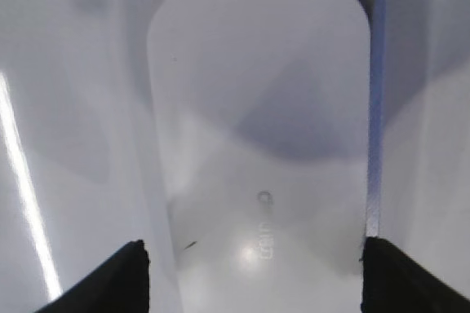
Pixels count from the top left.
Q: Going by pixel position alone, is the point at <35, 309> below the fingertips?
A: Yes.
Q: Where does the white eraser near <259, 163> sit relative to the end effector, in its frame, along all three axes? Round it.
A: Approximately 0.00 m to the right, 0.03 m up and 0.01 m forward.
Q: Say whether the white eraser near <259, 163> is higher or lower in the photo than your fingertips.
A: In the photo, the white eraser near <259, 163> appears higher than the fingertips.
